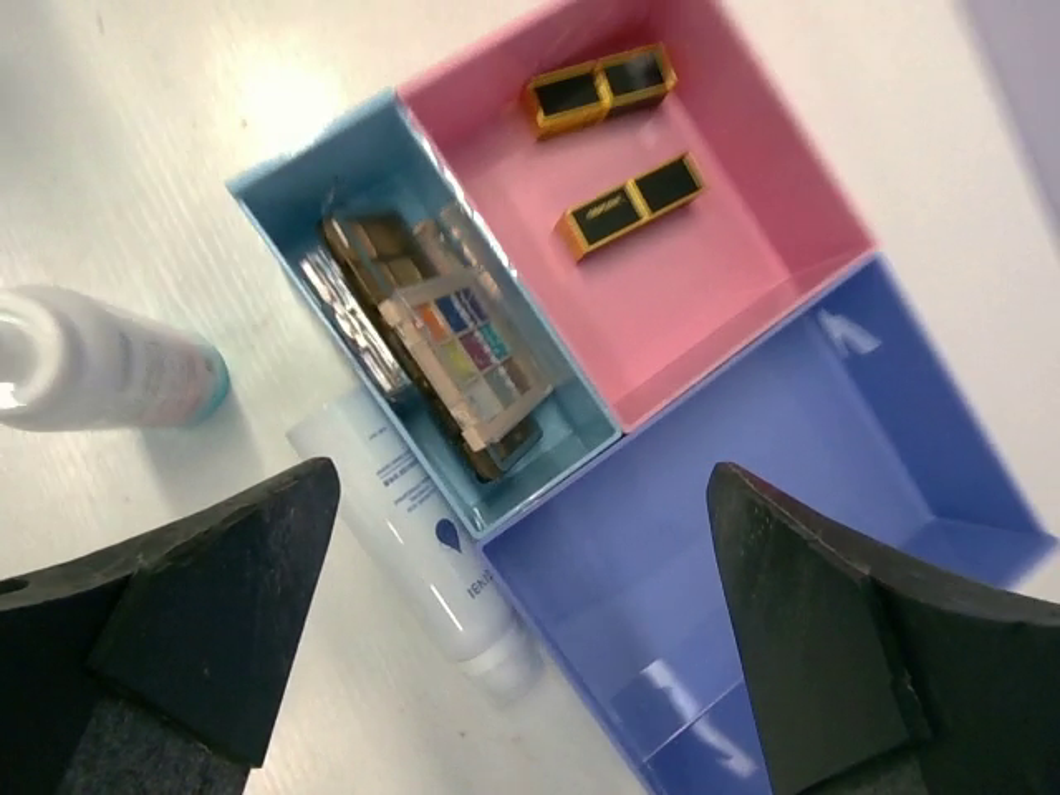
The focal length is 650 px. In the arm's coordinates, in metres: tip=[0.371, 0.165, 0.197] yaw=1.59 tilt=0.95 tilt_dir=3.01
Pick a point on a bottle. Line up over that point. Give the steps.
Bottle: pixel (86, 365)
Spot straight below the gripper: (471, 457)
Gap right in the image ≈ -0.115 m
Gap up in the image ≈ 0.028 m
Image right, in the arm's axes = (cos(yaw), sin(yaw)) = (cos(1.59), sin(1.59)) = (-0.019, 1.000)
Image up, in the arm's axes = (-sin(yaw), cos(yaw)) = (-1.000, -0.019)
Move = gap right × image right + gap up × image up = -0.115 × (-0.019, 1.000) + 0.028 × (-1.000, -0.019) = (-0.026, -0.116) m
Goal = tip + move = (0.371, 0.165) + (-0.026, -0.116) = (0.345, 0.049) m
Distance to move = √((-0.026)² + (-0.116)²) = 0.119 m
Lined up before the move (within 0.02 m)? 0.119 ≥ 0.02, so no
